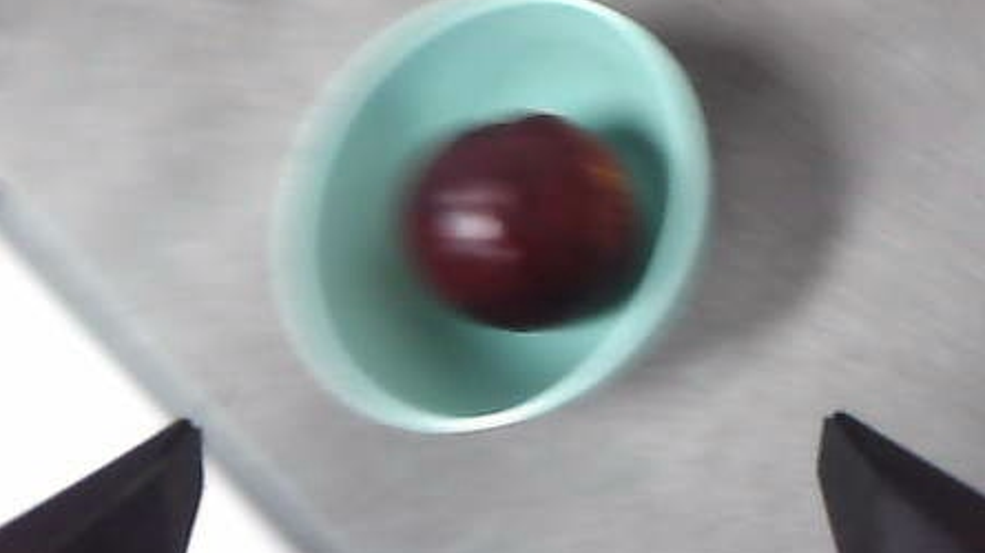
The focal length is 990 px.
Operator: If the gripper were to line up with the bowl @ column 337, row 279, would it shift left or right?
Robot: left
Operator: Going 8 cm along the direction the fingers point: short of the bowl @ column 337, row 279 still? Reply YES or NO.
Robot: YES
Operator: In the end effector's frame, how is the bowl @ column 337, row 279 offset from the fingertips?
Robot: 4.9 cm left; 4.8 cm down; 15.1 cm forward
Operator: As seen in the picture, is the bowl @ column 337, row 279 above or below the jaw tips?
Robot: above
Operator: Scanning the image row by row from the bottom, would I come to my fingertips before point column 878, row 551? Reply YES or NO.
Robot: NO
